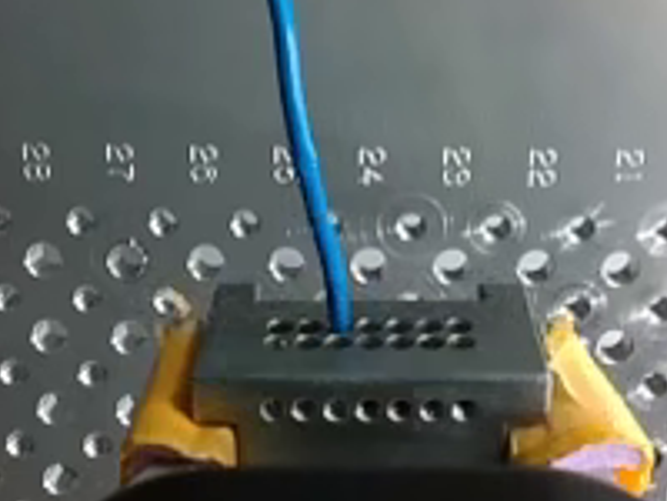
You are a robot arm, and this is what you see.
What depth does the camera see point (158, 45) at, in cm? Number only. 23.0
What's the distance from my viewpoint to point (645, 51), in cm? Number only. 22.4
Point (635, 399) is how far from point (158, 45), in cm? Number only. 14.4
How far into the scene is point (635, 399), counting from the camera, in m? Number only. 0.249
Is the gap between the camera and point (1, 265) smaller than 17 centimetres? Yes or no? No
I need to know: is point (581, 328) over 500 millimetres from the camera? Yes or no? No
